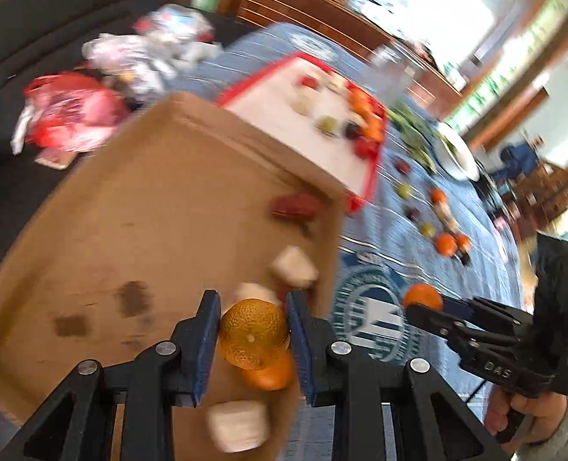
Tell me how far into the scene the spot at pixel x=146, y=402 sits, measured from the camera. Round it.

about 5 centimeters

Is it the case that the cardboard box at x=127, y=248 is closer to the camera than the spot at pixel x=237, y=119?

yep

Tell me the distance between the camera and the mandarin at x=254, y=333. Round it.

about 10 centimeters

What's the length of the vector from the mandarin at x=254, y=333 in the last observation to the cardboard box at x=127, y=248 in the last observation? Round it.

about 13 centimeters

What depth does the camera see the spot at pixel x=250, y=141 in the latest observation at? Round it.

about 25 centimeters

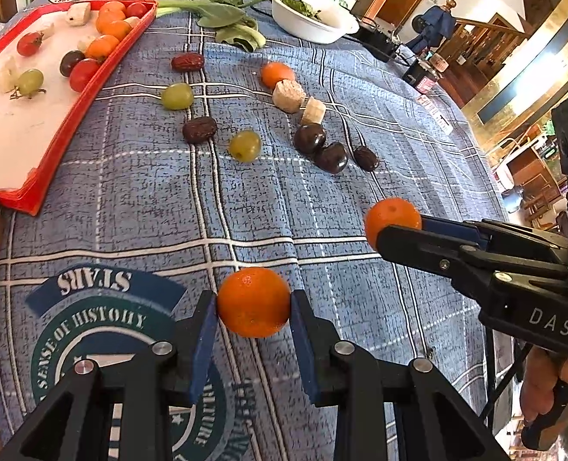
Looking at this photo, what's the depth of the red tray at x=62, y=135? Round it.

about 12 centimeters

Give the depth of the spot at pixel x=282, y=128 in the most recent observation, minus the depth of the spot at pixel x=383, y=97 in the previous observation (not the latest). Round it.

-25 centimeters

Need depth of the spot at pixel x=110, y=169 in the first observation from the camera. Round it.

about 18 centimeters

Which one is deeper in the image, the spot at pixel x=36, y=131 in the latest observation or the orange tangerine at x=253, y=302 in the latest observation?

the spot at pixel x=36, y=131 in the latest observation

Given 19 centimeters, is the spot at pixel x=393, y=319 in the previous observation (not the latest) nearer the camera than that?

nope

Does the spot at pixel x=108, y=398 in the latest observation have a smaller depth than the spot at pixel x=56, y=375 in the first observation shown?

yep

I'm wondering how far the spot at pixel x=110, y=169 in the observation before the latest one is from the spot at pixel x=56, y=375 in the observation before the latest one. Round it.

about 16 centimeters

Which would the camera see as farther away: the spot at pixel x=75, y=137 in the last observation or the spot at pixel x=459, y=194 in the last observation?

the spot at pixel x=459, y=194 in the last observation

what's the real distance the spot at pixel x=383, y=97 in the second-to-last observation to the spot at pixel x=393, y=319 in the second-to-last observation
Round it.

about 42 centimeters

